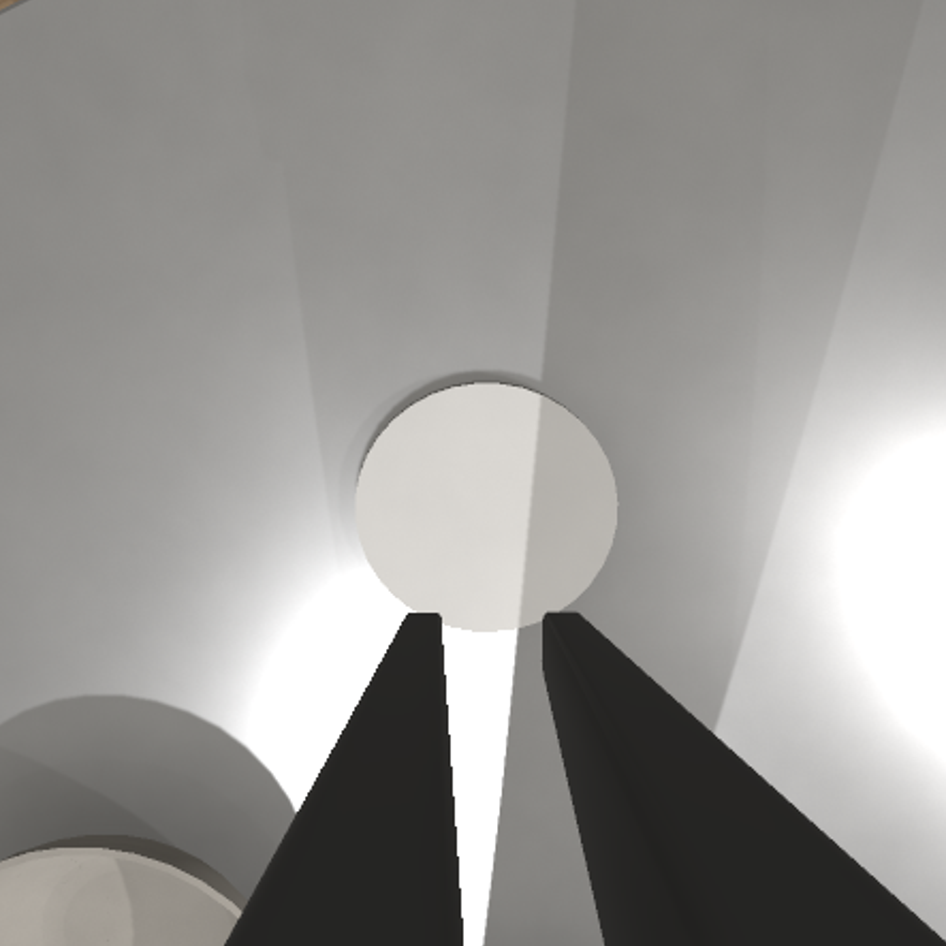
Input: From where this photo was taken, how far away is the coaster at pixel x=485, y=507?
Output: approx. 11.9 inches
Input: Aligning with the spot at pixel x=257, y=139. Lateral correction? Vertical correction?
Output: left by 2.6 inches, up by 3.7 inches
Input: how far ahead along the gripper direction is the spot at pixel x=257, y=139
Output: approx. 6.5 inches
